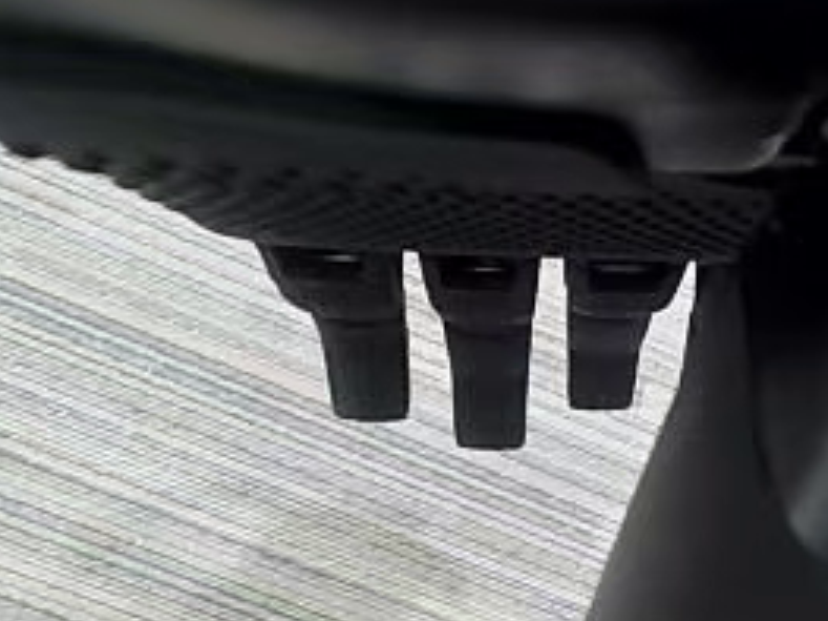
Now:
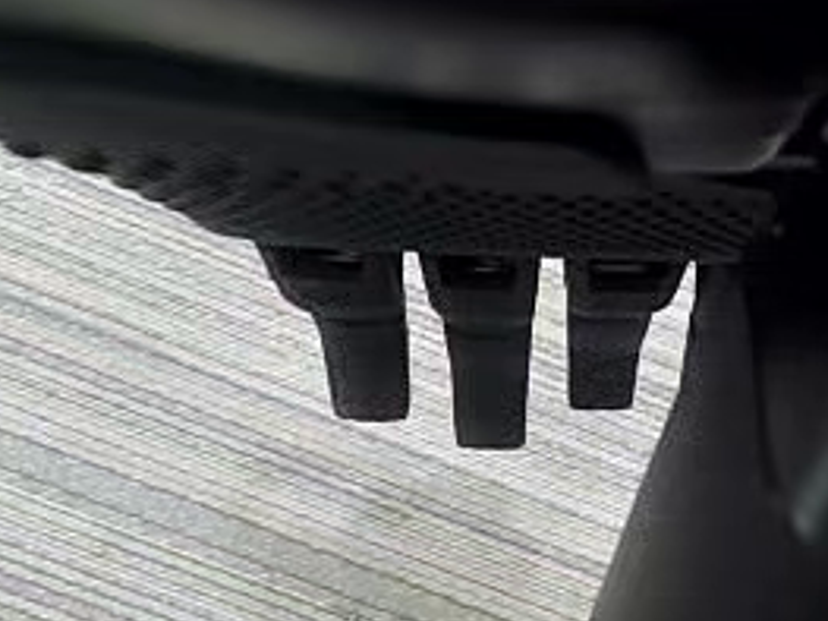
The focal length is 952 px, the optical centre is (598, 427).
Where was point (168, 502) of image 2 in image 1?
[7, 609]
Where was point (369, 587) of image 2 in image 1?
out of view
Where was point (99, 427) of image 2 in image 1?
out of view
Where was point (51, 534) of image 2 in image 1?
out of view
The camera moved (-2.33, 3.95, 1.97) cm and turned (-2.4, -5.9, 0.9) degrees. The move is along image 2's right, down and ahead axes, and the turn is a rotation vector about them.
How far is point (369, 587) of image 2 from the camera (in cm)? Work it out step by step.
In image 1: out of view, so can't triangulate
Depth ≈ 55.5 cm
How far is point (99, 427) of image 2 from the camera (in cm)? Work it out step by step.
In image 1: out of view, so can't triangulate
Depth ≈ 55.7 cm
